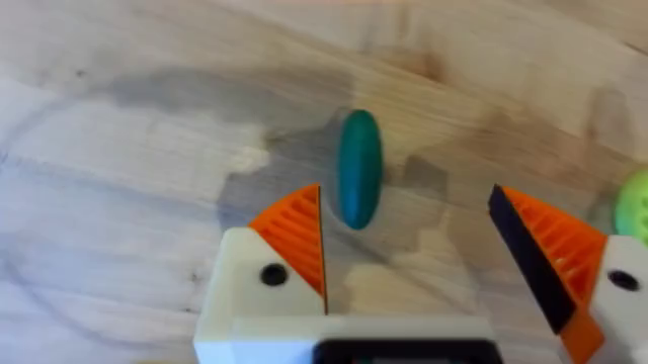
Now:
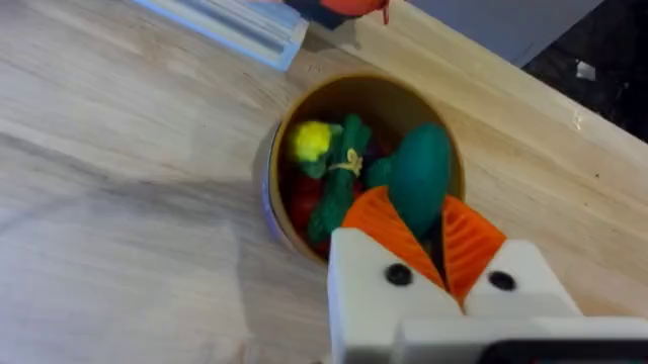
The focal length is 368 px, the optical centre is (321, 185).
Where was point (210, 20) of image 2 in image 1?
out of view
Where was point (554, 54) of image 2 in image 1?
out of view
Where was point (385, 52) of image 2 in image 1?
out of view
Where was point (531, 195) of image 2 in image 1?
out of view
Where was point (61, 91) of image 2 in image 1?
out of view
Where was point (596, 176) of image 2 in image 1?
out of view
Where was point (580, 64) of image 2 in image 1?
out of view
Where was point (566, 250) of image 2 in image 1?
out of view
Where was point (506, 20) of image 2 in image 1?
out of view
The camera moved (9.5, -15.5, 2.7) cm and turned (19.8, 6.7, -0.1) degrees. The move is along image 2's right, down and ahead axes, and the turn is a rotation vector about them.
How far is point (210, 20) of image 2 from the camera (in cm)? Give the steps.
In image 1: out of view, so can't triangulate
Depth by eye ≈ 30.7 cm
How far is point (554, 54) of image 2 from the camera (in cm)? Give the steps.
In image 1: out of view, so can't triangulate
Depth by eye ≈ 172.9 cm
